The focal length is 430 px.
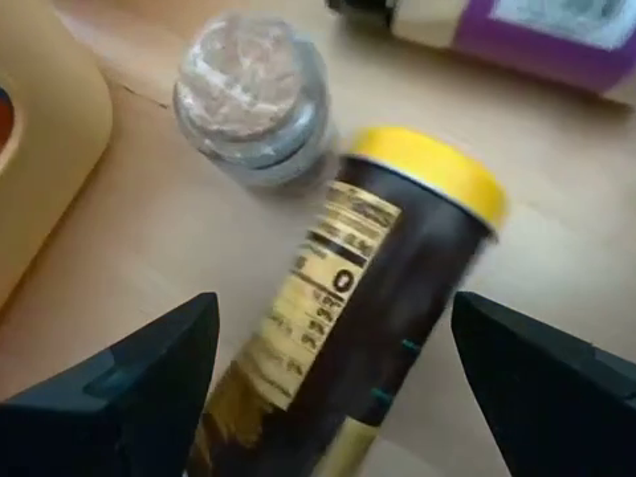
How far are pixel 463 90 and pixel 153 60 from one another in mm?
124

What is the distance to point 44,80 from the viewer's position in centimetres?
10.9

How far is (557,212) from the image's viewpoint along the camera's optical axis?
15.8 cm

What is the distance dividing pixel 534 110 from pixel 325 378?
12.4cm

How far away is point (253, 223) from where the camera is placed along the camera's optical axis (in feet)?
0.553

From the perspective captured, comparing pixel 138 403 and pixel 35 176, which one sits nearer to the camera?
pixel 138 403

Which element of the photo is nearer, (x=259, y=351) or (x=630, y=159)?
(x=259, y=351)

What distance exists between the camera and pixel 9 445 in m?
0.038

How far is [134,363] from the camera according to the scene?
6.7cm

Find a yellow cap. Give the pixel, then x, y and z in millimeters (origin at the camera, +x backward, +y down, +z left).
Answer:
[435, 166], at (-117, -19, -31)

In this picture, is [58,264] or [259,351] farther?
[58,264]

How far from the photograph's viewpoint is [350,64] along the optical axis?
17.1cm

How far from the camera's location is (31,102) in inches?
4.19

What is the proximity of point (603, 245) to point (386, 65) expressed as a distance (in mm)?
103

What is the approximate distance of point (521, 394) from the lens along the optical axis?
8.5cm

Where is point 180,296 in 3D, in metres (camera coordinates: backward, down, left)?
(-0.167, 0.022, 0.054)

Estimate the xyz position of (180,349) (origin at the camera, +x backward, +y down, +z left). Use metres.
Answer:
(-0.076, 0.020, 0.024)

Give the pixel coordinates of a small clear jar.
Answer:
[252, 92]

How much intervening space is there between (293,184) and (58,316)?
10.8 centimetres
